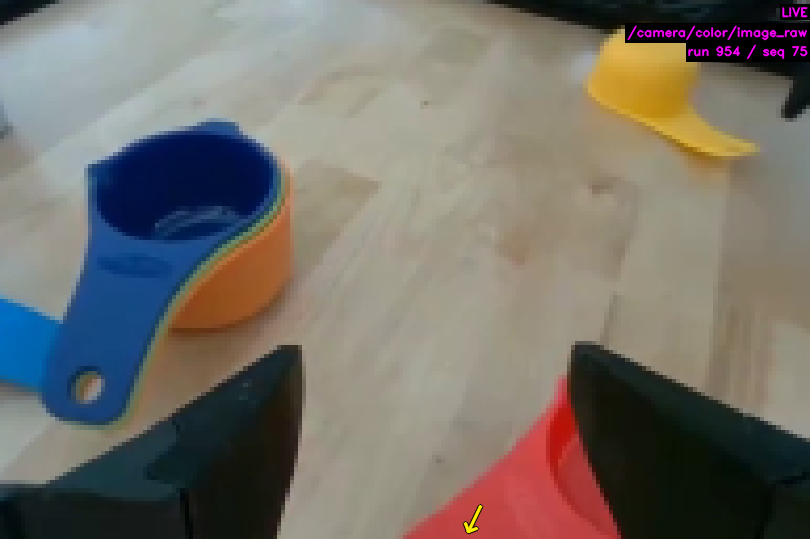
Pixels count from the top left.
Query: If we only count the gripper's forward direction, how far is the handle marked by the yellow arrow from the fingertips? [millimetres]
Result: 46 mm.
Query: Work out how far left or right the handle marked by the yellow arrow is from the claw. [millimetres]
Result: 18 mm right.
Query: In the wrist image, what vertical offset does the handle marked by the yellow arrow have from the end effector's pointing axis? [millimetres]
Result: 83 mm down.
